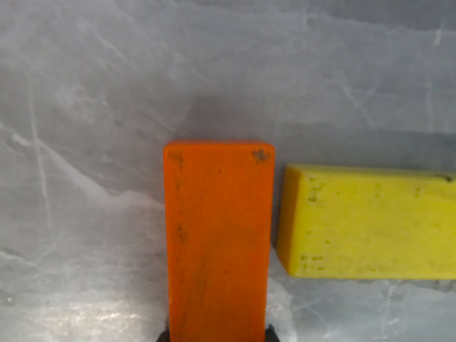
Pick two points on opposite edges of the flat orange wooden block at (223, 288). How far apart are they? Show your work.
Physical size: about 2.9 cm
Edges: (168, 288), (266, 288)
Size in pixels = 266 - 168 = 98 px
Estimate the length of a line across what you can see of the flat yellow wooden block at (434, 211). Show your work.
Physical size: about 3.0 cm
Edges: (430, 279), (437, 173)
Size in pixels = sqrt((437 - 430)^2 + (279 - 173)^2) = 106 px
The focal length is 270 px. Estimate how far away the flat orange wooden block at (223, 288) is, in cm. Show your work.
Distance = focal length * physical size / size in pixels = 270 * 2.9 / 98 = 8.0 cm
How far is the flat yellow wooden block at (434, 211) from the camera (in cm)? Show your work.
Distance = focal length * physical size / size in pixels = 270 * 3.0 / 106 = 7.6 cm
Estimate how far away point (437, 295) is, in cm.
10.2
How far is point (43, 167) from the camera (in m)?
0.080
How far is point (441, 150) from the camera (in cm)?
8.9
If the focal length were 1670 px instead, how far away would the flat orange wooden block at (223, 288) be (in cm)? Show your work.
Distance = focal length * physical size / size in pixels = 1670 * 2.9 / 98 = 49.4 cm
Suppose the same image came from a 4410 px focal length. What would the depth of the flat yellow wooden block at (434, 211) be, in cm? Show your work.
Distance = focal length * physical size / size in pixels = 4410 * 3.0 / 106 = 124.8 cm
